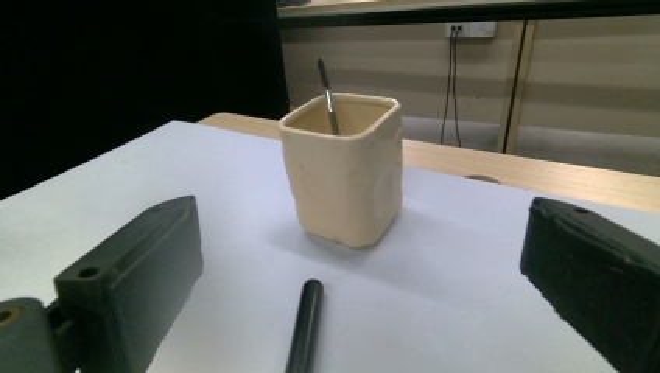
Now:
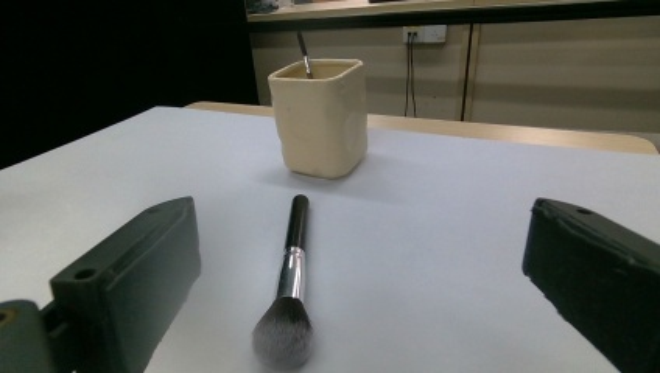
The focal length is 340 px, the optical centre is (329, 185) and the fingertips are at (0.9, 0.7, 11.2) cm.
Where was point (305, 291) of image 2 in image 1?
out of view
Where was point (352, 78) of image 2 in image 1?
[386, 129]
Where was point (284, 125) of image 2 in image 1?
[296, 183]
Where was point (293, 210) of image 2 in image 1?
[303, 299]
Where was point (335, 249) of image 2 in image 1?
out of view
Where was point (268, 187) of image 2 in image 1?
[278, 252]
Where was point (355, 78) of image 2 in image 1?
[390, 128]
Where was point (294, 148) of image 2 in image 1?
[310, 211]
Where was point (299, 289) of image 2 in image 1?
out of view
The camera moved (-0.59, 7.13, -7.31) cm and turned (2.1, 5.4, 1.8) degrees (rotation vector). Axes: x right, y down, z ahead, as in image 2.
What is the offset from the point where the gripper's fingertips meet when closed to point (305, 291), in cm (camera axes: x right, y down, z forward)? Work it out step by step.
In image 1: out of view, so can't triangulate
Depth: about 23.9 cm
Right of the camera = (x - centre x) * depth / focal length = (305 - 329) * 23.9 / 340 = -1.7 cm
Down from the camera = (y - centre y) * depth / focal length = (291 - 185) * 23.9 / 340 = 7.5 cm
Offset = (right, down, depth) - fingertips = (-1.7, 7.5, 23.9) - (0.9, 0.7, 11.2) = (-2.6, 6.8, 12.7) cm
If I closed now, would that point be between the fingertips? no
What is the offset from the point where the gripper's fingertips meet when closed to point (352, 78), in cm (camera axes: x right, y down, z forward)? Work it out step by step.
In image 1: (386, 129)
Lens distortion: small
Corrected for the turn = (386, 129) rotated by (-2.1, -5.4, -1.8) degrees = (352, 141)
Parallax in y = 141 - 78 = 63 px
Pixels from centre = 141 - 185 = -44 px
Depth = (focal length * move down - pixels from centre * move ahead) / parallax = (340 * 7.13 - (-44) * (-7.31)) / 63 = (2424.2 - 321.64) / 63 = 2102.56 / 63 = 33.4 cm
Right of the camera = (x - centre x) * depth / focal length = (352 - 329) * 33.4 / 340 = 2.3 cm
Down from the camera = (y - centre y) * depth / focal length = (78 - 185) * 33.4 / 340 = -10.5 cm
Offset = (right, down, depth) - fingertips = (2.3, -10.5, 33.4) - (0.9, 0.7, 11.2) = (1.4, -11.2, 22.2) cm
If I closed now, would that point be between the fingertips? no
